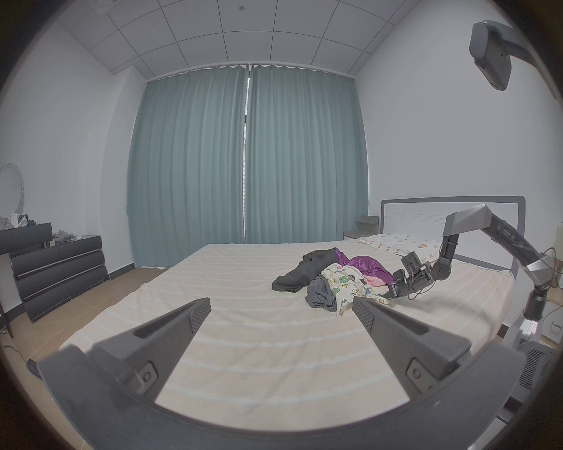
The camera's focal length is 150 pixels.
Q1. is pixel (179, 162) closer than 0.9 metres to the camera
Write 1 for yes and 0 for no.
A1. 0

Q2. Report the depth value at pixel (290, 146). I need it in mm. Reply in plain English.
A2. Looking through the camera, pixel (290, 146) is about 1714 millimetres away.

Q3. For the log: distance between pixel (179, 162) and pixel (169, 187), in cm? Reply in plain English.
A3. As the crow flies, pixel (179, 162) to pixel (169, 187) is 33.5 centimetres.

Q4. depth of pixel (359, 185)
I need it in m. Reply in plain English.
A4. From the lens, pixel (359, 185) is about 1.897 metres away.

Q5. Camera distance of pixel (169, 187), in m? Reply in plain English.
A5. Pixel (169, 187) appears at a camera distance of 1.612 metres.

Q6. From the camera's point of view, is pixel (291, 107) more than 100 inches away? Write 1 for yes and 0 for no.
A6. 0

